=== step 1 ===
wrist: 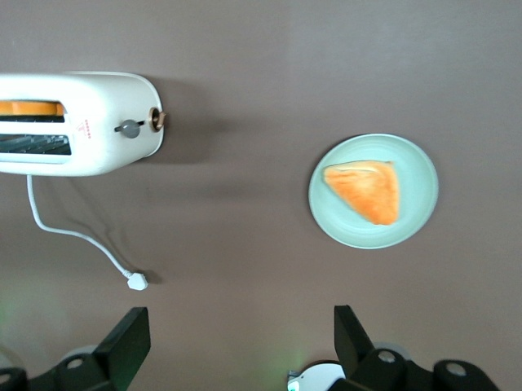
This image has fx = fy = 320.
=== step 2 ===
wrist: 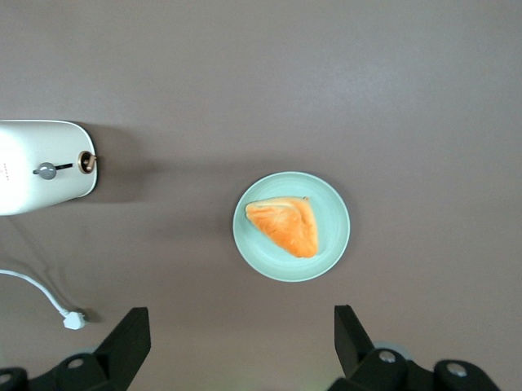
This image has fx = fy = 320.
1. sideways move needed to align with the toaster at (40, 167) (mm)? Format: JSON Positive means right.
{"right_mm": -301}
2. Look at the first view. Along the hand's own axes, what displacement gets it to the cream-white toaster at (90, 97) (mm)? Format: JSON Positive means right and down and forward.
{"right_mm": -199, "down_mm": -141, "forward_mm": 237}
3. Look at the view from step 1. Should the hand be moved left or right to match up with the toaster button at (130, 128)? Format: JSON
{"estimate": "left"}
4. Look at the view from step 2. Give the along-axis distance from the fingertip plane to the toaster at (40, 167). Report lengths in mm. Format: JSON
{"estimate_mm": 284}
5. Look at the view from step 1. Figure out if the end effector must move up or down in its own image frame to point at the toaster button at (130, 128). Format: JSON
{"estimate": "up"}
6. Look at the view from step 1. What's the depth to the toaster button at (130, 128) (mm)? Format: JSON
{"estimate_mm": 396}
